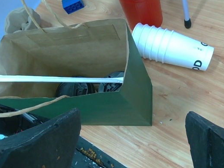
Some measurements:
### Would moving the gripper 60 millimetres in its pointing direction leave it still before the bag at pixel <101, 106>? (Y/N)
Y.

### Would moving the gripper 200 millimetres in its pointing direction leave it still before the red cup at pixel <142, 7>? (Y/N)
Y.

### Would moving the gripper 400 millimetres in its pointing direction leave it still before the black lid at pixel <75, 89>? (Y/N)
N.

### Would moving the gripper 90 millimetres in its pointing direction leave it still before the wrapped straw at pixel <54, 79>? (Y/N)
Y.

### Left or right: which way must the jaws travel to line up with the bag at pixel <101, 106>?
Left.

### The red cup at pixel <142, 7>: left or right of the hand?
Right.

